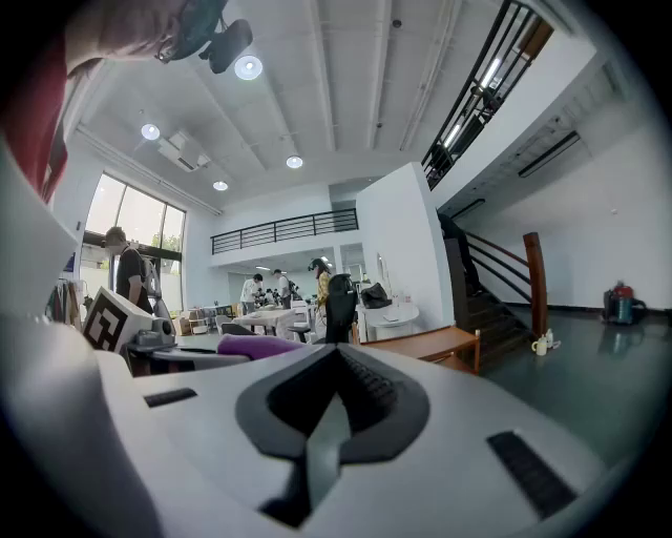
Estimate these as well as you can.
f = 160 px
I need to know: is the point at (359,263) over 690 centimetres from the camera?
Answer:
Nope
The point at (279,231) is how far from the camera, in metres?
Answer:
Approximately 5.394 metres
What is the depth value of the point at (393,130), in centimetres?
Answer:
Approximately 425.5 centimetres
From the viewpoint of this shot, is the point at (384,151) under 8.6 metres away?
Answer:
Yep
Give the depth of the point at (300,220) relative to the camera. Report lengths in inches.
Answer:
Approximately 211.2 inches
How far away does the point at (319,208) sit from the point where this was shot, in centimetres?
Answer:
Approximately 539.5 centimetres
